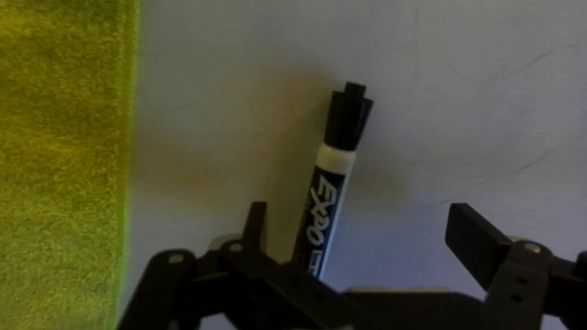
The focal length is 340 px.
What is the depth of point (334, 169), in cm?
15.1
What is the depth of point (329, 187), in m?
0.154
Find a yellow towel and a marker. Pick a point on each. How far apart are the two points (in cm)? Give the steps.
Yellow towel: pixel (68, 44), depth ≈ 14.1 cm
Marker: pixel (349, 110), depth ≈ 14.4 cm
Gap in the image plane ≈ 12.1 cm
Depth gap = 14.4 - 14.1 = 0.3 cm
Distance = √(gap in the image plane² + depth gap²) = √(12.1² + 0.3²) = 12.1 cm
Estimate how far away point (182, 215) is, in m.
0.172
